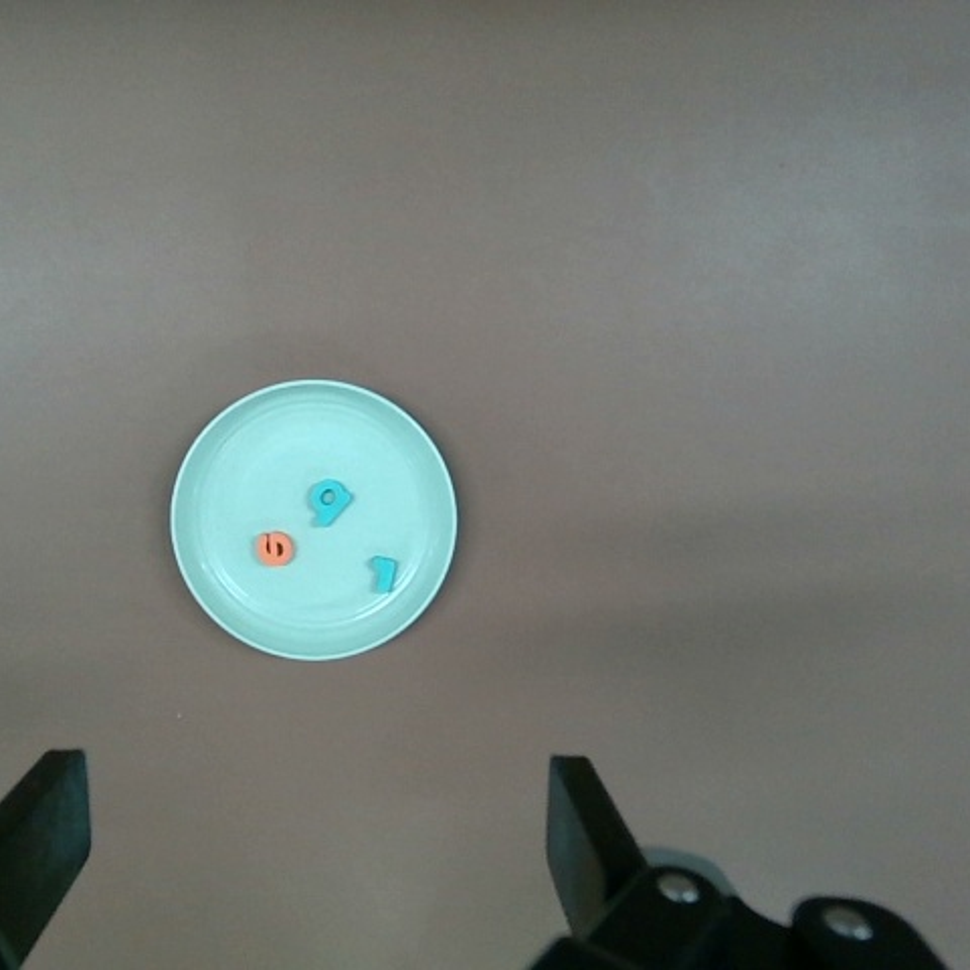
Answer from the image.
left/right + up/down from the gripper's centerline to the blue plate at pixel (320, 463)
Answer: left: 0.026 meters, up: 0.031 meters
how far do the fingers have to go forward to get to the blue plate
Answer: 0.400 meters
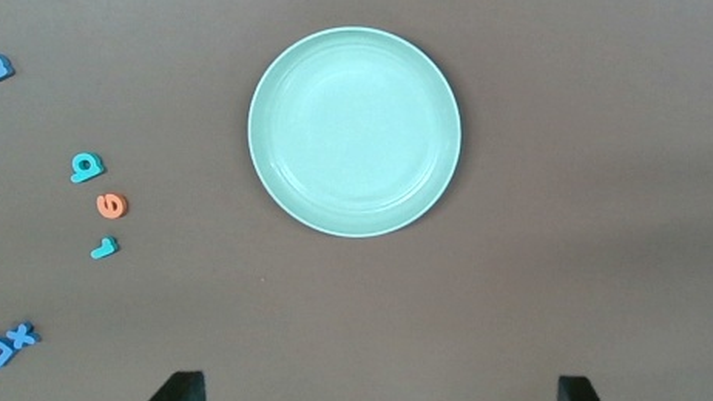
left/right + up/down from the gripper's centerline to the blue plate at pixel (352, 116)
Answer: left: 0.056 meters, up: 0.065 meters
how far do the fingers have to go forward to get to the blue plate
Answer: 0.420 meters
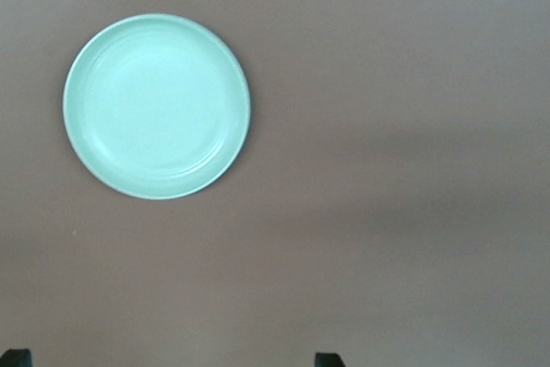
left/right + up/down from the gripper's centerline to the green plate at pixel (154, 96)
Answer: left: 0.046 meters, up: 0.118 meters
how far do the fingers have to go forward to get to the green plate
Answer: 0.383 meters
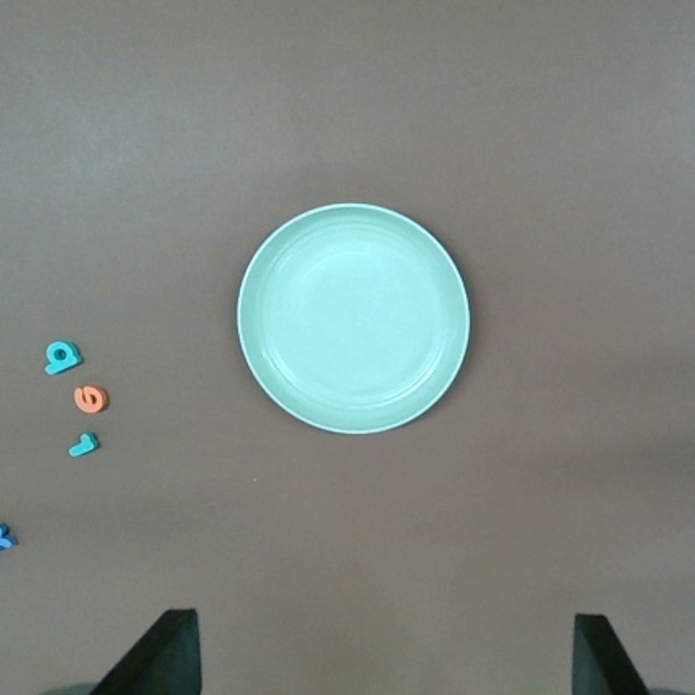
left/right + up/down from the gripper's centerline to the blue plate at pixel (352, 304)
Answer: left: 0.058 meters, up: 0.094 meters
how far do the fingers have to go forward to get to the blue plate
Answer: 0.410 meters
